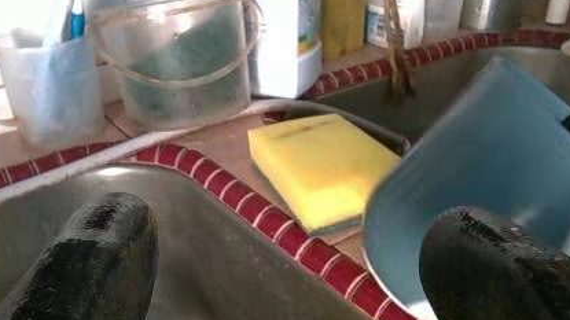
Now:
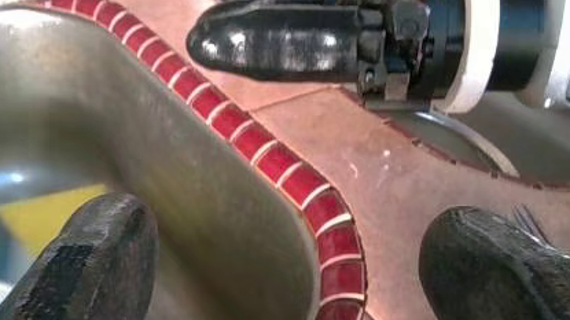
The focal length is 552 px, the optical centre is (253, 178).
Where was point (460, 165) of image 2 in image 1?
hidden
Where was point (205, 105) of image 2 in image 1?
[292, 242]
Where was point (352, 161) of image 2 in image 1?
hidden
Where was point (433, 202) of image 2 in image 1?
out of view
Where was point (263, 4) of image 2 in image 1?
moved
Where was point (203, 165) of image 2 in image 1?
[296, 300]
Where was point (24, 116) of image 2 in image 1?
hidden
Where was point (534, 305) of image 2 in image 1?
on the gripper
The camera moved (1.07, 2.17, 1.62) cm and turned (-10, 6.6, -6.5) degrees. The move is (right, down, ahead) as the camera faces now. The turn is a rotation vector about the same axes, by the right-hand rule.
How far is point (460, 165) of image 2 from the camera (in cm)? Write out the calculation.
In image 1: hidden, so can't triangulate
Depth by eye ≈ 28.0 cm
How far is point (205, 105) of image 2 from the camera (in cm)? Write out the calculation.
In image 1: (292, 242)
Lens distortion: small
With the camera's turn undone = (292, 242) rotated by (10, -6.6, 6.5) degrees = (226, 146)
Shift in y = 146 − 105 = 41 px
Pixels from centre = 146 − 178 = -32 px
Depth = (focal length × move down − pixels from centre × move ahead) / shift = (552 × 2.17 − (-32) × 1.62) / 41 = (1197.84 − (-51.84)) / 41 = 1249.68 / 41 = 30.5 cm
